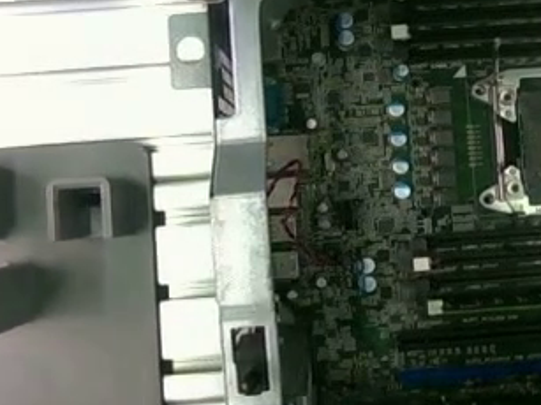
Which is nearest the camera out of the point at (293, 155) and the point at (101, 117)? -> The point at (293, 155)
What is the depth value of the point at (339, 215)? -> Approx. 35.5 centimetres
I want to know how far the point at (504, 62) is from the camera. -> Approx. 34.7 centimetres
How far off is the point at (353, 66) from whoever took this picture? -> Approx. 35.5 centimetres
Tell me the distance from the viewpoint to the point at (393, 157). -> Approx. 35.2 centimetres
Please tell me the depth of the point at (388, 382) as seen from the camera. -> Approx. 35.6 centimetres
